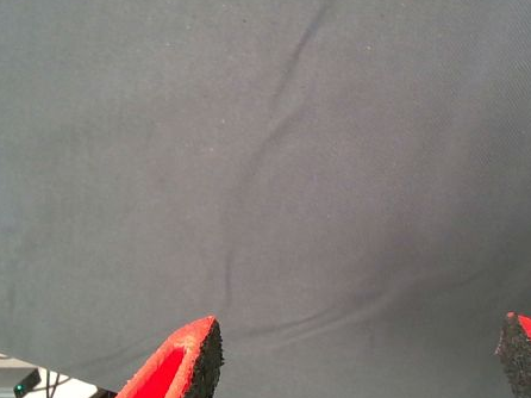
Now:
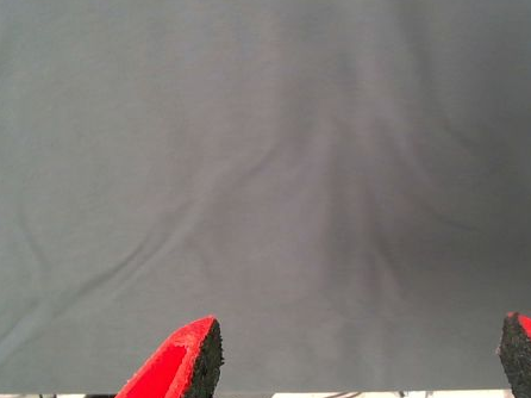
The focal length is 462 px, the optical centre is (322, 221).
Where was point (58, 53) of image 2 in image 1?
[331, 140]
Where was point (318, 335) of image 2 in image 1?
out of view
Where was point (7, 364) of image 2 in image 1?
hidden
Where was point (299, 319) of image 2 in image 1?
out of view
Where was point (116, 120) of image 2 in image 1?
[352, 206]
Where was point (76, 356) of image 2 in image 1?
hidden
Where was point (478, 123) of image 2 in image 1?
out of view
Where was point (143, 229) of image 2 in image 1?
[329, 299]
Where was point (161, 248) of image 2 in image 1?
[337, 320]
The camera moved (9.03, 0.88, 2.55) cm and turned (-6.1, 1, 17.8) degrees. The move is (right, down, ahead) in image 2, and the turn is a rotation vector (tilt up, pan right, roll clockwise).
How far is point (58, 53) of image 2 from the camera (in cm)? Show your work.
In image 1: (331, 140)
Lens distortion: small
With the camera's turn undone = (331, 140) rotated by (6.1, -1, -17.8) degrees = (290, 91)
Disparity in x = 290 − 58 = 232 px
Pixels from centre = 290 − 322 = -32 px
Depth = (focal length × move right − pixels from centre × move ahead) / disparity = (462 × 9.03 − (-32) × 2.55) / 232 = (4171.86 − (-81.6)) / 232 = 4253.46 / 232 = 18.3 cm
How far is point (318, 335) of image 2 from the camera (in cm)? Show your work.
In image 1: out of view, so can't triangulate
Depth by eye ≈ 23.4 cm
